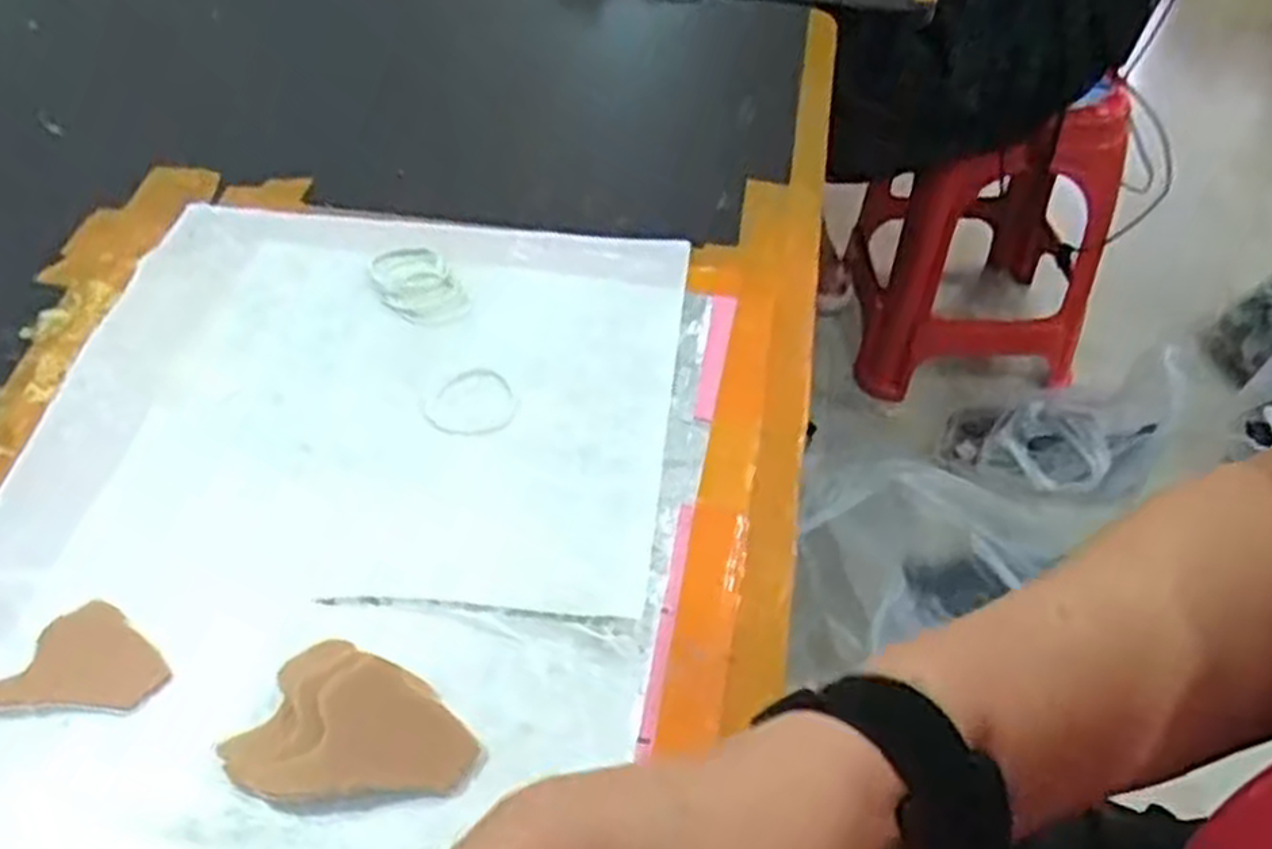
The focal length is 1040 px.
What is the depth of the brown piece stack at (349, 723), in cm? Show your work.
Opposite edges: (218, 748), (482, 748)
Real size ≈ 9.0 cm
Apparent size = 482 − 218 = 264 px
Distance = focal length × real size / apparent size = 1040 × 9.0 / 264 = 35.5 cm
